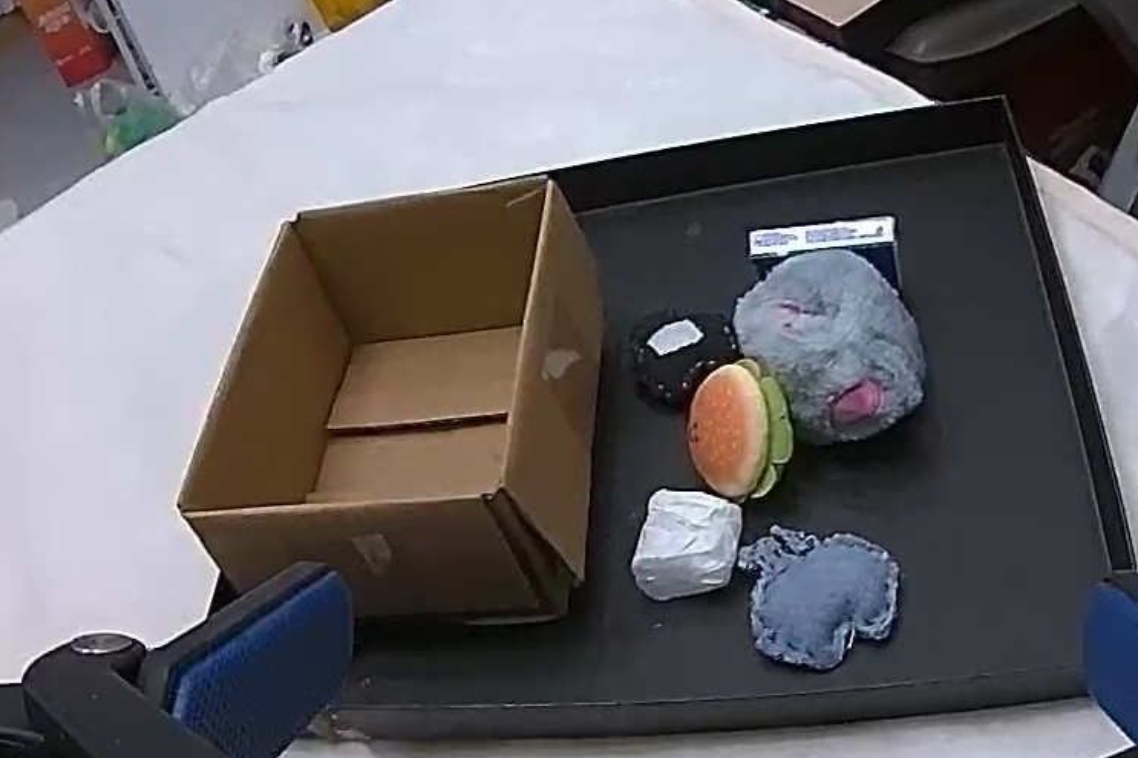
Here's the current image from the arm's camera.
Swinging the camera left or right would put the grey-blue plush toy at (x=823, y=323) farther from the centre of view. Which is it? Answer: Left.
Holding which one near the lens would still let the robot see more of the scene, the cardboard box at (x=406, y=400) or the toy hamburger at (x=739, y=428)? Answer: The toy hamburger.
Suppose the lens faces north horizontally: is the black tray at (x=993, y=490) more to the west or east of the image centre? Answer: East.
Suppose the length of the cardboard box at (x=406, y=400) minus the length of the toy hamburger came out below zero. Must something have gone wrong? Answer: Yes.
